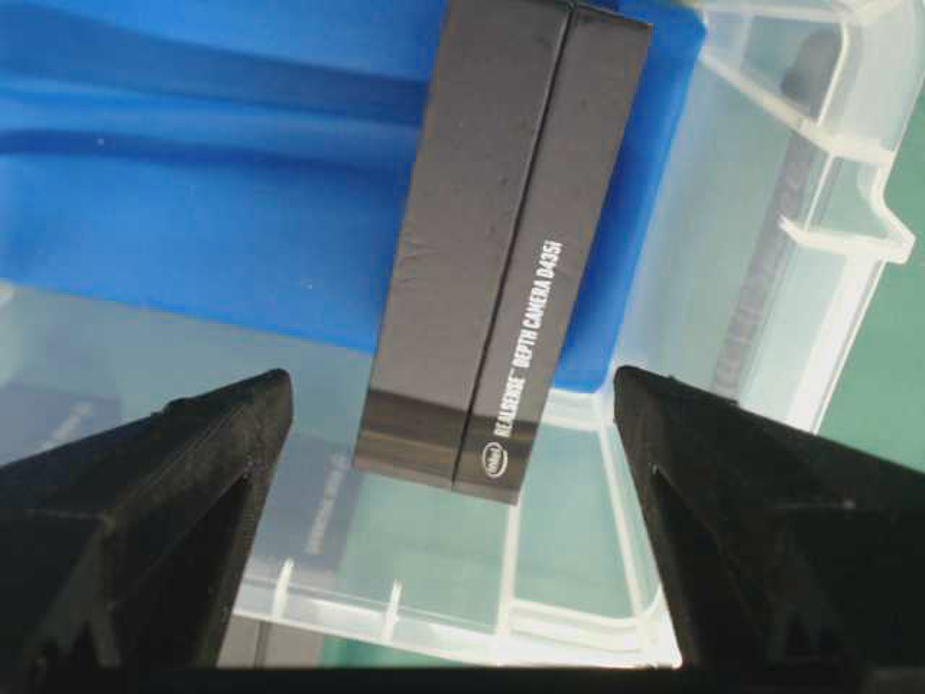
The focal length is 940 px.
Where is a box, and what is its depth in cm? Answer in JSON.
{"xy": [499, 246], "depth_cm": 25.6}
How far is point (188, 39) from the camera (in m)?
0.330
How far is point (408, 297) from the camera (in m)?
0.264
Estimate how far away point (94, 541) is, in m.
0.088
